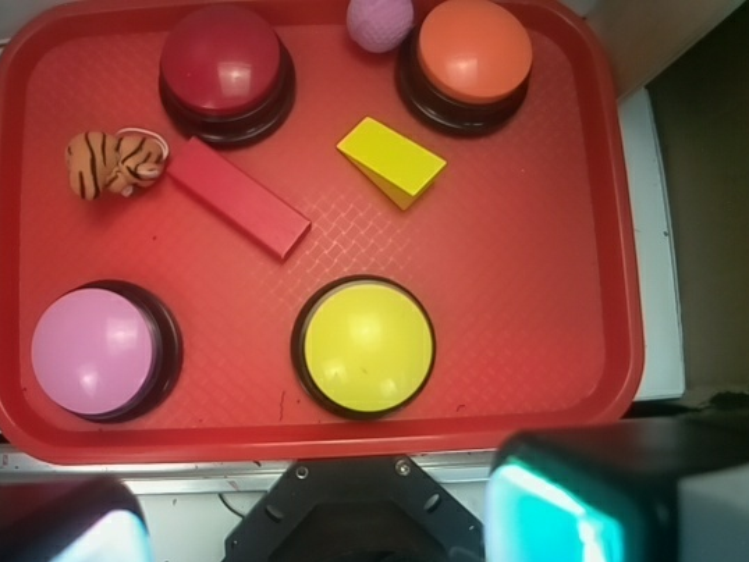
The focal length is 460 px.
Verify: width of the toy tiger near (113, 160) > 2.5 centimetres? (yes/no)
Yes
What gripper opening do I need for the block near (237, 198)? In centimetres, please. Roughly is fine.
Maybe 3 centimetres.
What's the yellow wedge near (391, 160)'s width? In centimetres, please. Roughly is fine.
The yellow wedge near (391, 160): about 3 centimetres.
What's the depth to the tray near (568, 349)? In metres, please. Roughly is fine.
About 0.29 metres from the camera.
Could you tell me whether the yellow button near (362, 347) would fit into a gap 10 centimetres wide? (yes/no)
Yes
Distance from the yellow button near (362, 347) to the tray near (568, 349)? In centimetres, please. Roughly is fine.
About 14 centimetres apart.
